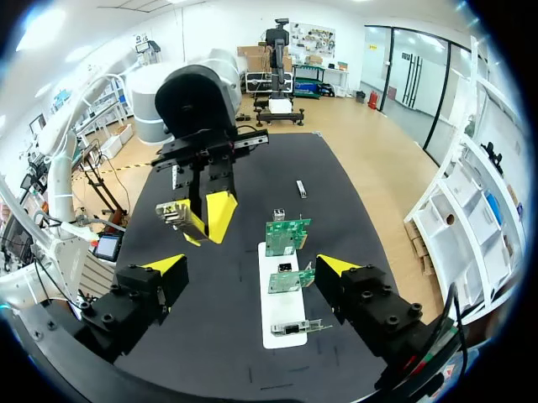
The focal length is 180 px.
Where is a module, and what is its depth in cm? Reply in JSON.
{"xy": [284, 235], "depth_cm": 27.5}
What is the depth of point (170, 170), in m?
0.575
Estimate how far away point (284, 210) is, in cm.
44.7
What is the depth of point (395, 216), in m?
1.262
